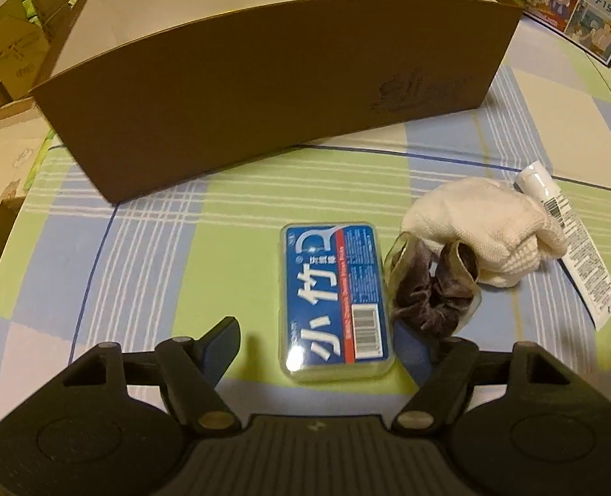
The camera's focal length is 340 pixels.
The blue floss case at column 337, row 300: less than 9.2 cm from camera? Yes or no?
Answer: no
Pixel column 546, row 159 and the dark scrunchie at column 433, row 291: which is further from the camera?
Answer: Pixel column 546, row 159 is further away.
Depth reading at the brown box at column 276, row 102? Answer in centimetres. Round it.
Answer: Its depth is about 20 cm.
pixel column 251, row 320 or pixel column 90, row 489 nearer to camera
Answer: Pixel column 90, row 489, it seems.
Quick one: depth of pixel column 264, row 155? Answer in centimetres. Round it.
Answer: Close to 25 cm.
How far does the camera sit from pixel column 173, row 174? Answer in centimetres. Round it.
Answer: It's about 23 cm away.
